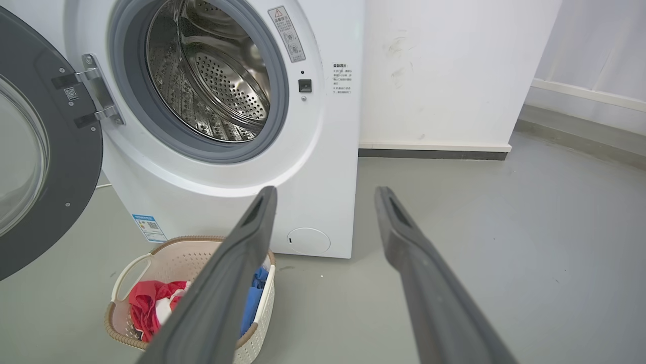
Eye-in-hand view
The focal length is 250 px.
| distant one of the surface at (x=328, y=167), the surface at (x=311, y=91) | surface at (x=328, y=167) |
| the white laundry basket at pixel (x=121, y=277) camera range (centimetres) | 49.1 |
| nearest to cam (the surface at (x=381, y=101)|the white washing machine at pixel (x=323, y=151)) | white washing machine at pixel (x=323, y=151) |
